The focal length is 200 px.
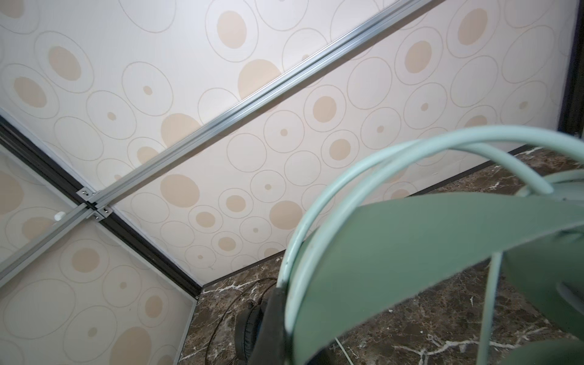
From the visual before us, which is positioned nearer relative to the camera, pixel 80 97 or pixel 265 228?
pixel 80 97

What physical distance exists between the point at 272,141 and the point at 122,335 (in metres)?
0.600

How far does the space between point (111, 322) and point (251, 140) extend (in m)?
0.551

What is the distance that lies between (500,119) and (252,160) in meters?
0.644

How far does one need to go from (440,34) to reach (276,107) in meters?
0.374

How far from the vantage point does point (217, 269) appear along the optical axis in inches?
28.98

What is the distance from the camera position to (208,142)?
51.7cm

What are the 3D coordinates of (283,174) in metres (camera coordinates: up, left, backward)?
(0.020, 0.019, -0.575)

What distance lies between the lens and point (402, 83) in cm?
47.3

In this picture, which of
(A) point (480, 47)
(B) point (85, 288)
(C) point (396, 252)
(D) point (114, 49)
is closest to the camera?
(C) point (396, 252)

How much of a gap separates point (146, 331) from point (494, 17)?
1.096 metres

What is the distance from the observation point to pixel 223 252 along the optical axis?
0.699 m

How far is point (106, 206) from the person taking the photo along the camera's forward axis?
57.2 centimetres

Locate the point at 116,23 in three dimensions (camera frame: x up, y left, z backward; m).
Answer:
(0.287, 0.334, -0.393)

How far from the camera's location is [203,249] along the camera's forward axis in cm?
69.1

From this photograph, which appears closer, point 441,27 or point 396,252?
point 396,252

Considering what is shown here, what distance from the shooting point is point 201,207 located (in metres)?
0.612

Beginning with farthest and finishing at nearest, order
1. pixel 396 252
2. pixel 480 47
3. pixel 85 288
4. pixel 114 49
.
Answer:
1. pixel 85 288
2. pixel 480 47
3. pixel 114 49
4. pixel 396 252

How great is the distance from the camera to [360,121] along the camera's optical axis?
1.683 ft

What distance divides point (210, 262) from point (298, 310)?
0.741 m

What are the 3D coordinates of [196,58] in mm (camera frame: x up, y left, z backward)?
(242, 195, -427)

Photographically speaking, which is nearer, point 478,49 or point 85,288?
point 478,49

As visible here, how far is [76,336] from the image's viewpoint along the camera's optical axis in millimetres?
446
